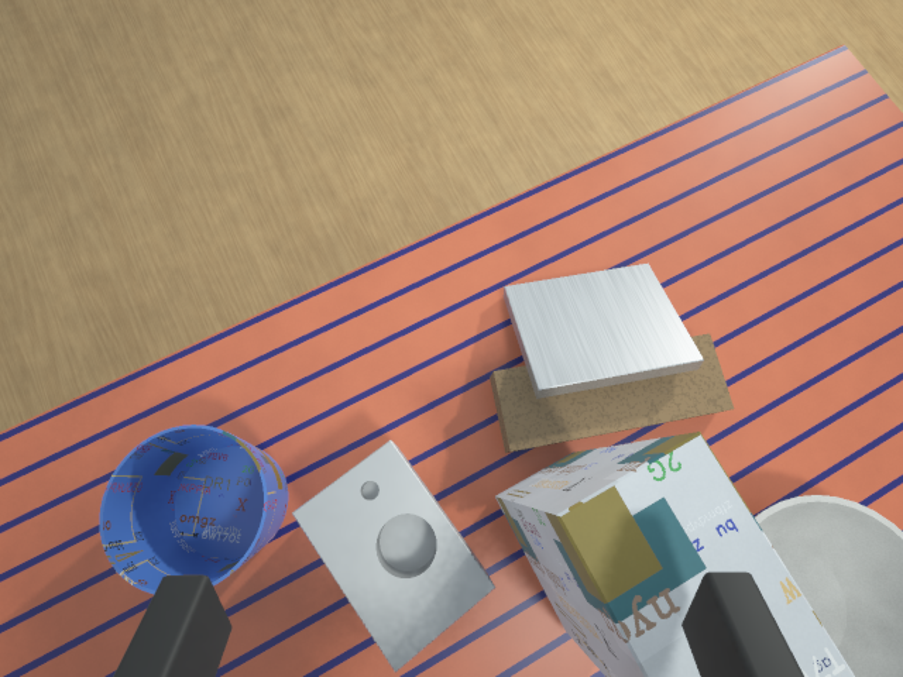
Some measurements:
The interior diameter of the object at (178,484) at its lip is 66 millimeters.
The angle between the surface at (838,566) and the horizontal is 36 deg.
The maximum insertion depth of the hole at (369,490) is 8 millimeters.
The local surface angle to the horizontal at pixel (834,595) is 0 deg.
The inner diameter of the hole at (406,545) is 25 millimeters.
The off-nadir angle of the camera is 15 deg.
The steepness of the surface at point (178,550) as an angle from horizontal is 84 deg.
